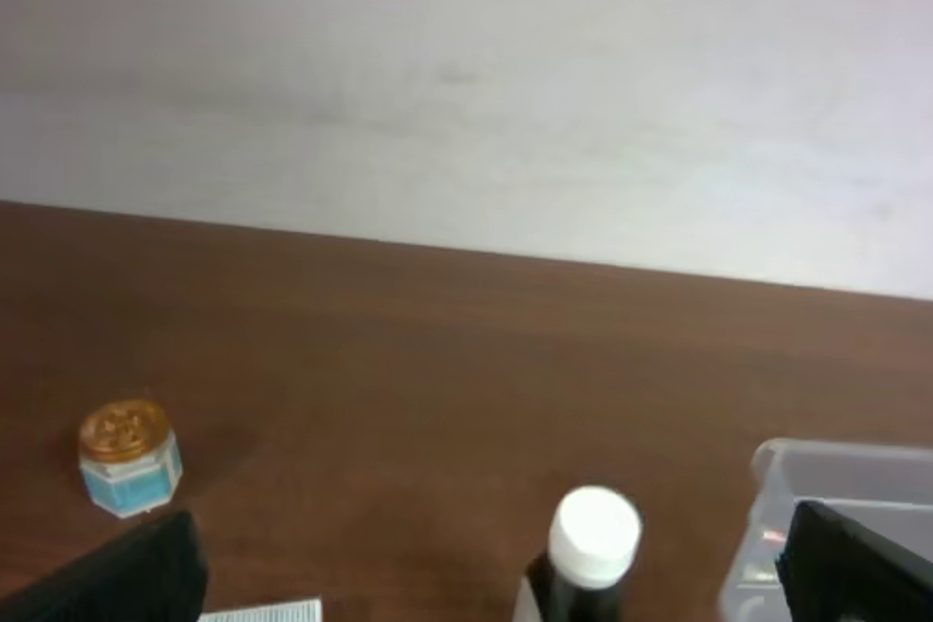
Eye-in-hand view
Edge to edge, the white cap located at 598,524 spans 2.8 centimeters.
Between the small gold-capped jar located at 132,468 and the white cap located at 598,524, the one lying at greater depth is the small gold-capped jar.
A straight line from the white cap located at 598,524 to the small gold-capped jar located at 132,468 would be 23.4 centimeters long.
